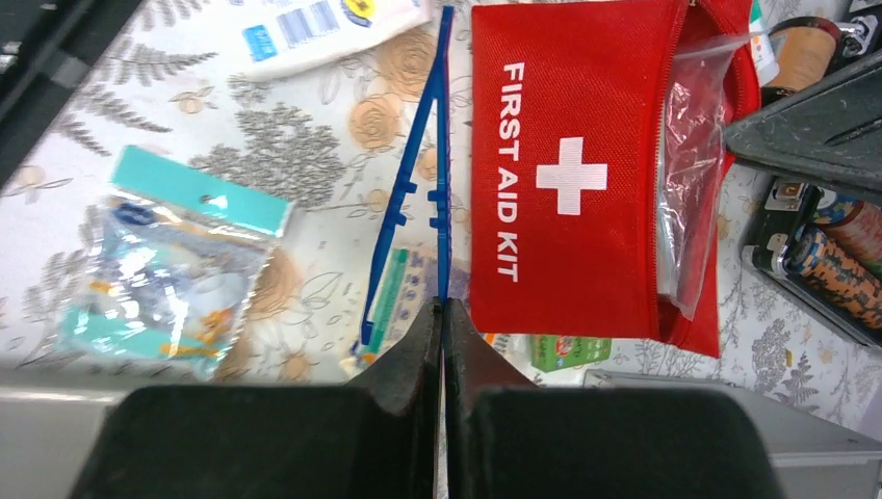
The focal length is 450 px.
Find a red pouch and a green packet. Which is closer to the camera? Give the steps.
Red pouch: at (571, 57), depth ≈ 21.5 cm
Green packet: at (559, 352), depth ≈ 29.1 cm
Compare the depths: 21.5 < 29.1
Answer: red pouch
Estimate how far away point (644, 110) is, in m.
0.197
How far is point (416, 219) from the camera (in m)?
0.265
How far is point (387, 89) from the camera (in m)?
0.250
